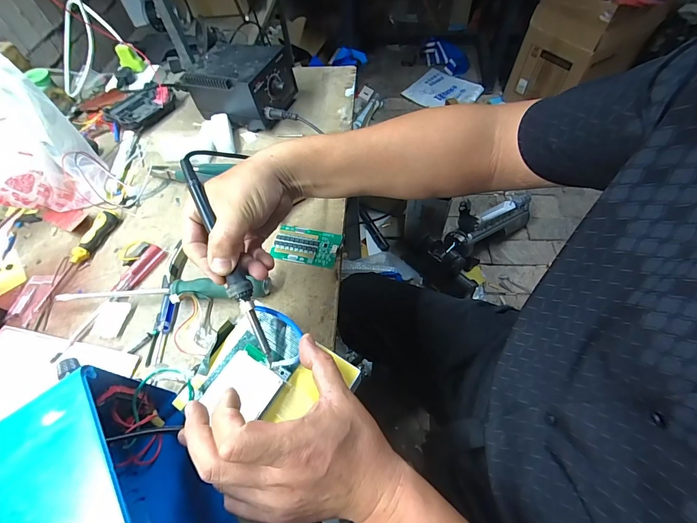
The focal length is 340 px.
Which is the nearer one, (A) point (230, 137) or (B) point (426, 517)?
(B) point (426, 517)

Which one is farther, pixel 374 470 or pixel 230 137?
pixel 230 137

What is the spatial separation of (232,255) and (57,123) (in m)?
0.40

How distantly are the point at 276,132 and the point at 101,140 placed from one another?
1.031ft

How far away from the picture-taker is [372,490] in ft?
0.83

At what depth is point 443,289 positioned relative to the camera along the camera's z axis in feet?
3.64

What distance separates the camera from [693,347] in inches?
8.18

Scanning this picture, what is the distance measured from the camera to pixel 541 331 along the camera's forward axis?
0.32 m

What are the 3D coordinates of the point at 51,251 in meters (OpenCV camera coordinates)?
(-0.423, -0.014, 0.483)

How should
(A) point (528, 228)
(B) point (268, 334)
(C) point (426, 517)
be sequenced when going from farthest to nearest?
(A) point (528, 228)
(B) point (268, 334)
(C) point (426, 517)

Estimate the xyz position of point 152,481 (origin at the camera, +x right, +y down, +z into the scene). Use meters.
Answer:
(-0.192, 0.215, 0.332)

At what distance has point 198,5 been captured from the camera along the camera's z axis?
108.7cm

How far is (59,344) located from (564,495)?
21.35 inches

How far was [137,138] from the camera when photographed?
0.59 m

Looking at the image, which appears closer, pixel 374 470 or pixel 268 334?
pixel 374 470

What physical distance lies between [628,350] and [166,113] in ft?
2.40

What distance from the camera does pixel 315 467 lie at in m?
0.24

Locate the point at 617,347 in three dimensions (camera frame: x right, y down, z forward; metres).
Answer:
(0.199, 0.064, 0.252)

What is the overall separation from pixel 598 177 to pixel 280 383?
0.33 metres

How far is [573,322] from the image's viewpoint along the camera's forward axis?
296 mm

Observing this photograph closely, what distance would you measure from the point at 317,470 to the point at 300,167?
26.0cm

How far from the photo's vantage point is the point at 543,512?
286 millimetres

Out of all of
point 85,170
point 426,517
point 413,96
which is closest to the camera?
point 426,517
